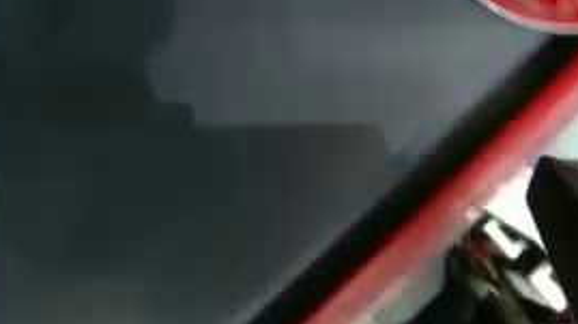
Input: Check whether the distance from the camera to the spot at pixel [261, 151] exceeds 35cm. (Y/N)
Output: N
Input: Give me the range from the camera to the spot at pixel [409, 13]. In centimetres, please.
Output: around 15.9cm
Input: How far back from the lens is the spot at pixel [355, 63], in centimetres?
Output: around 15.7cm
Input: How far does the spot at pixel [306, 196] lie from the point of view of this shot, in centimetres?
Output: around 15.6cm
Input: How far is the spot at pixel [175, 179] from where the picture was taken, in centimetres?
Output: around 15.2cm
